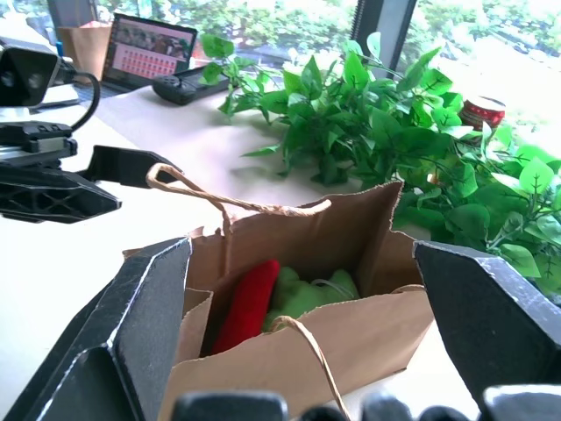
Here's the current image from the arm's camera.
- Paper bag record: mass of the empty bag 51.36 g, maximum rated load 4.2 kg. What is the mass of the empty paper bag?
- The empty paper bag has a mass of 51.36 g.
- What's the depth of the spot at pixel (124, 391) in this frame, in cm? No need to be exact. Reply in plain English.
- The camera is 6 cm from the spot at pixel (124, 391).
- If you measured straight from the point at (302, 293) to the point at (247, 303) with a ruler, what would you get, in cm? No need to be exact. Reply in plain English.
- The distance is about 4 cm.
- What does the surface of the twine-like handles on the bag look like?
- The handles have a twisted, rope-like texture.
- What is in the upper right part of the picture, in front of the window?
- It is a leafy green plant, which may be artificial.
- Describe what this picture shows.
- An open brown paper bag holding a red item and a green item sits between two dark gripper fingers on a pale table, with another robot gripper at the left and leafy greenery and a calendar near bright windows behind.
